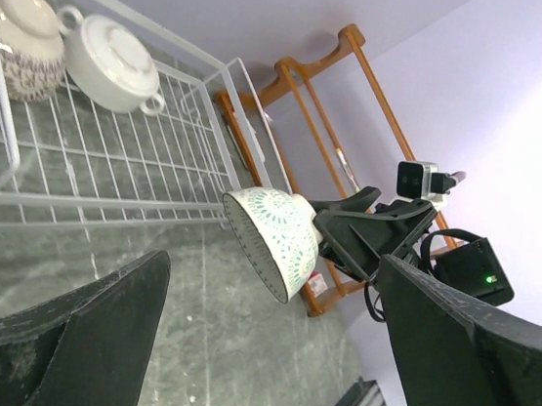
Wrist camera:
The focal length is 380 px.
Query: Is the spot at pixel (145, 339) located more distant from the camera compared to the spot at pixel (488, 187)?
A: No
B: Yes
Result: A
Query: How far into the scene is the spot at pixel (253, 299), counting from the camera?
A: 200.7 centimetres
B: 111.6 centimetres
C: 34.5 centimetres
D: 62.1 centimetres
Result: D
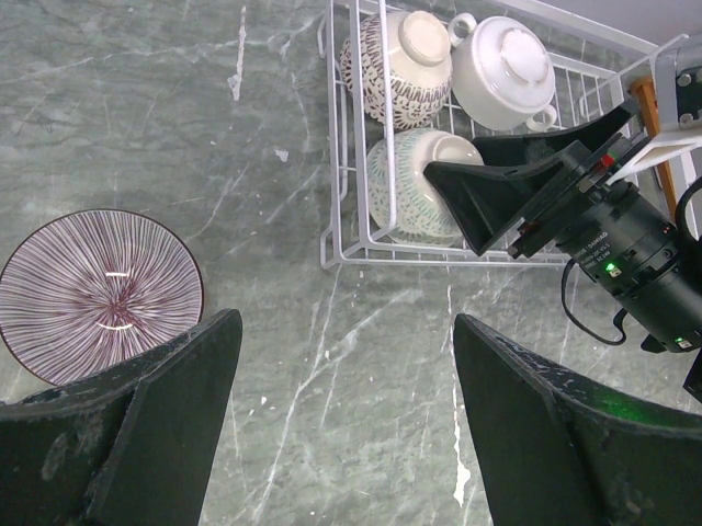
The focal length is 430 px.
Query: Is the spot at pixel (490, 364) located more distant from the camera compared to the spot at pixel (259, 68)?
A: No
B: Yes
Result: A
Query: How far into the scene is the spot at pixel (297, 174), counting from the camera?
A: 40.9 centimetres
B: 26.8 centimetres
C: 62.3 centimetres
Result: A
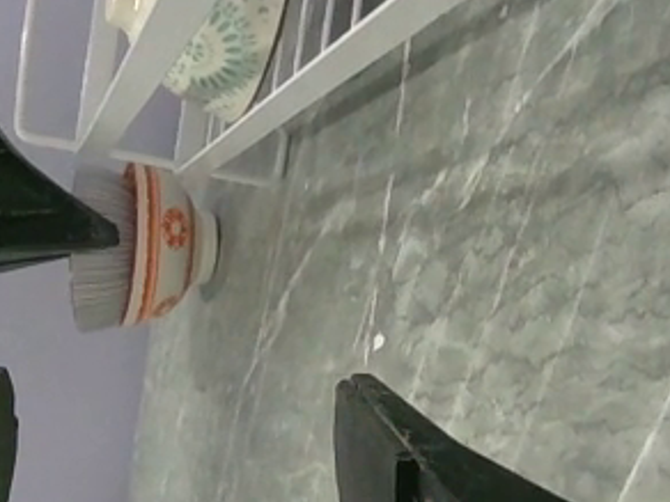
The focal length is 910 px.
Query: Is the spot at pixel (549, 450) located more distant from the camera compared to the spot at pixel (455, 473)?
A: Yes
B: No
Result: A
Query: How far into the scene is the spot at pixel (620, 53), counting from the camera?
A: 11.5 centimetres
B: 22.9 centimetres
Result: B
